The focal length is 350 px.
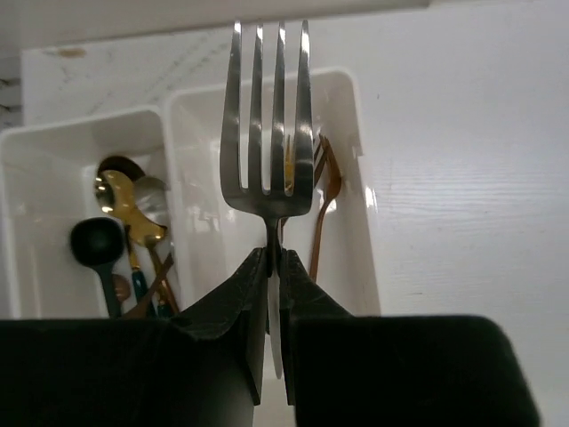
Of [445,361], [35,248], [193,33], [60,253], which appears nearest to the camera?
[445,361]

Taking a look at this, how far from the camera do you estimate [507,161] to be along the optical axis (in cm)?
32.3

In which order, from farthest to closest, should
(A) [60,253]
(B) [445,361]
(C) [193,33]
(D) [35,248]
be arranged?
(C) [193,33] → (A) [60,253] → (D) [35,248] → (B) [445,361]

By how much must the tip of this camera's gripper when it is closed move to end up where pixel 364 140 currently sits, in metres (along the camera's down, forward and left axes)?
(-0.071, 0.096, -0.060)

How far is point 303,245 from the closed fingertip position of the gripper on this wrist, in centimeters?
18.6

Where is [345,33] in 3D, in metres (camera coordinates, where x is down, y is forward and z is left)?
(-0.180, 0.337, -0.057)

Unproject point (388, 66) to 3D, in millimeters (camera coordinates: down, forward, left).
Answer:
(-147, 333, -97)

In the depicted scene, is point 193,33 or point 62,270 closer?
point 62,270

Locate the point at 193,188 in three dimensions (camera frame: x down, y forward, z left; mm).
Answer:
(-25, 281, 76)

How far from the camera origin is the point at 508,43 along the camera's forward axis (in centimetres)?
32.4

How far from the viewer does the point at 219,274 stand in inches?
12.44

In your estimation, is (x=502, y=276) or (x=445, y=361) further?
(x=502, y=276)

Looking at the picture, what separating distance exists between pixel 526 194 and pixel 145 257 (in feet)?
1.22

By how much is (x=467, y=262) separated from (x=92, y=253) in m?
0.35

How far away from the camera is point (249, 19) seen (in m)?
0.34

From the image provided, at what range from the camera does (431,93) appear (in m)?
0.33

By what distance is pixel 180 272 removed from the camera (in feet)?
0.83

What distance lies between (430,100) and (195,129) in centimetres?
22.1

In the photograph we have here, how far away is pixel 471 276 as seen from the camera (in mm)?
325

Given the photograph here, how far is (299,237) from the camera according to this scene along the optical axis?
0.34m

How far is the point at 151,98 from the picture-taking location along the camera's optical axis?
1.164ft

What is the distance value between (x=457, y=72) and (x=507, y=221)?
148mm

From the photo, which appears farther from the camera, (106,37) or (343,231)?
(106,37)

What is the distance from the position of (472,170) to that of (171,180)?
10.62 inches

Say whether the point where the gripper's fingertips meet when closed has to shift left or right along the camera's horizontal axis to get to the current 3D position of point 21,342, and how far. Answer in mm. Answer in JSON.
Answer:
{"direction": "left", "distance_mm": 19}

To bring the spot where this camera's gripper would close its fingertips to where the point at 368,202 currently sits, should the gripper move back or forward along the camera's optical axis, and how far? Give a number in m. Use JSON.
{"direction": "forward", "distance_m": 0.094}

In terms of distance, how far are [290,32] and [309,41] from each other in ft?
0.07
